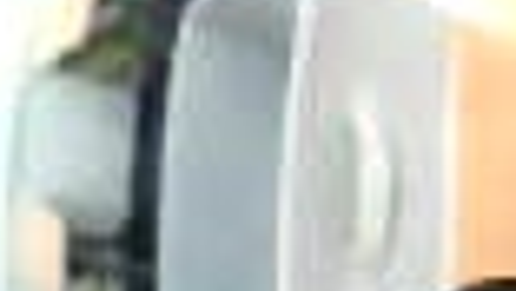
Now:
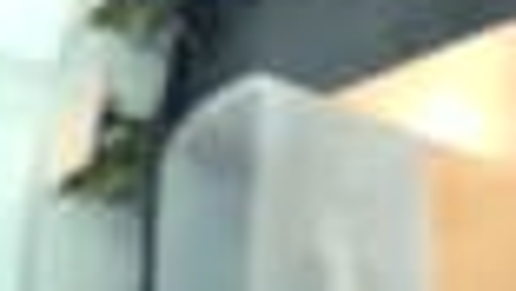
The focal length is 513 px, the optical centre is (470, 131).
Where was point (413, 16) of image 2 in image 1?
out of view
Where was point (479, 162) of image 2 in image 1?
[513, 49]
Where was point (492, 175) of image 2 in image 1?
out of view
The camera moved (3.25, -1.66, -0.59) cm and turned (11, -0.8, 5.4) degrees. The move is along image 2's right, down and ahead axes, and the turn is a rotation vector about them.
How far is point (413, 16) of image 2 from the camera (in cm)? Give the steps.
Same point in image 1: out of view, so can't triangulate
Estimated depth ≈ 148.7 cm
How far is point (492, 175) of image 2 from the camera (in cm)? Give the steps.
Same point in image 1: out of view, so can't triangulate
Estimated depth ≈ 43.6 cm
